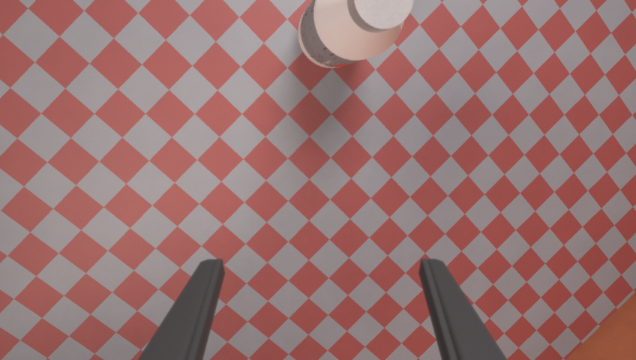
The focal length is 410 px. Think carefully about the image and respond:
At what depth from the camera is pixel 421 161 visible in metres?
0.351

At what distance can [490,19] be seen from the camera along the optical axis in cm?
33.7

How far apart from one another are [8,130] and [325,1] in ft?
0.797

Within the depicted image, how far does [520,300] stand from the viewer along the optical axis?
0.398 meters

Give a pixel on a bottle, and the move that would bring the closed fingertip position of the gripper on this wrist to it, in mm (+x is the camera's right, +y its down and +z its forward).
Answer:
[350, 29], offset (16, -108, 79)

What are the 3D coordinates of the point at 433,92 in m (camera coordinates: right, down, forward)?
(0.096, -0.073, 0.341)

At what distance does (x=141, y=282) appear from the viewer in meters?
0.331

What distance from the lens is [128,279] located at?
0.328 meters

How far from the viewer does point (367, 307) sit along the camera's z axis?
0.371 meters

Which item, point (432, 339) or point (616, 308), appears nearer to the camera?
point (432, 339)

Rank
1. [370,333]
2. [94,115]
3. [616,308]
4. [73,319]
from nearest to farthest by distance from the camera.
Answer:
[94,115]
[73,319]
[370,333]
[616,308]

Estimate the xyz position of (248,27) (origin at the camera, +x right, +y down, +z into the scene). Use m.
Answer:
(-0.052, -0.114, 0.306)

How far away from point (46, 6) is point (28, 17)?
1.5cm

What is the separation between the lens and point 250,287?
34.8 centimetres

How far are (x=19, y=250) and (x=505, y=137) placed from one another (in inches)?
15.90

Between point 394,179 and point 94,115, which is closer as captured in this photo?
point 94,115

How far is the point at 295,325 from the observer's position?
1.187 feet

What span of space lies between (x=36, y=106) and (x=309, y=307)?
263 millimetres
